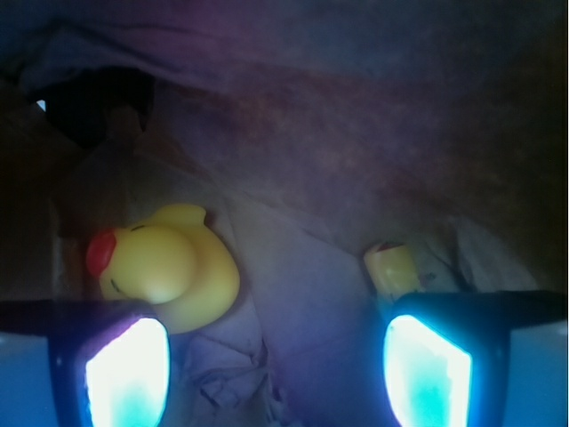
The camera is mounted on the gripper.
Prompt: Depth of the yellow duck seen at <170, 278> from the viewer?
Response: I'd say 2.7 in.

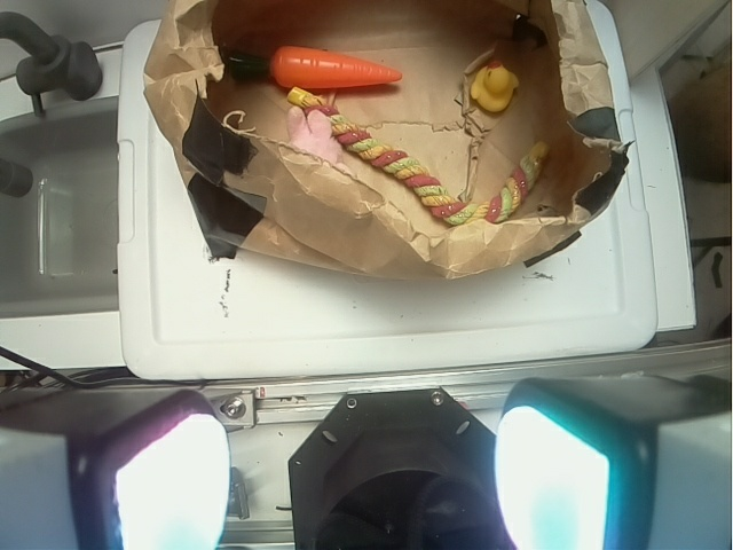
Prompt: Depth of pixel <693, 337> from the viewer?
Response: I'd say 10.9 in.

